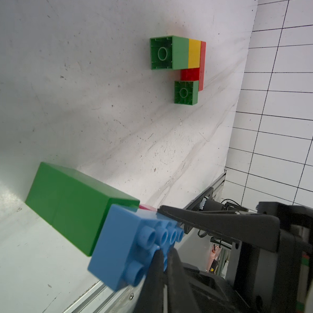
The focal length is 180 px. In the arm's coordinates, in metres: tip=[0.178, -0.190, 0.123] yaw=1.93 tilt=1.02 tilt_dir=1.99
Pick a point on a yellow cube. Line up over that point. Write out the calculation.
Yellow cube: at (195, 53)
Going straight down, the gripper lands at: (50, 192)
Error right in the picture ≈ 0.201 m
Error up in the picture ≈ 0.105 m
Picture right, in the arm's axes = (cos(yaw), sin(yaw)) = (cos(1.93), sin(1.93)) = (-0.352, 0.936)
Picture up, in the arm's axes = (-sin(yaw), cos(yaw)) = (-0.936, -0.352)
Move = error right × picture right + error up × picture up = 0.201 × (-0.352, 0.936) + 0.105 × (-0.936, -0.352) = (-0.169, 0.151) m
New position = tip + move = (0.178, -0.190) + (-0.169, 0.151) = (0.009, -0.039) m
Length of the move = √((-0.169)² + 0.151²) = 0.227 m
Lined up before moving (within 0.02 m)? 0.227 ≥ 0.02, so no
